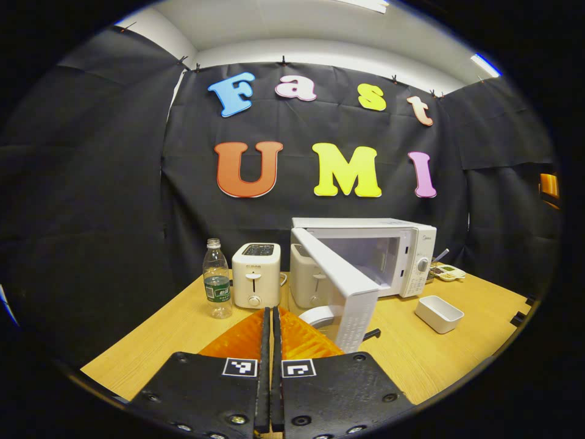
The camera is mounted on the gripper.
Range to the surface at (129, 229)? 54.3cm
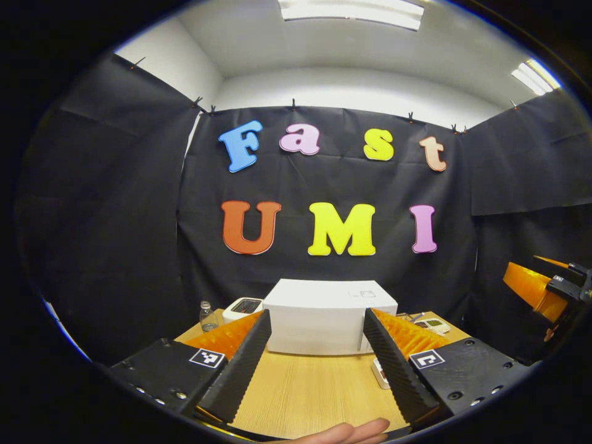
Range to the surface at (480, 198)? 78.3cm
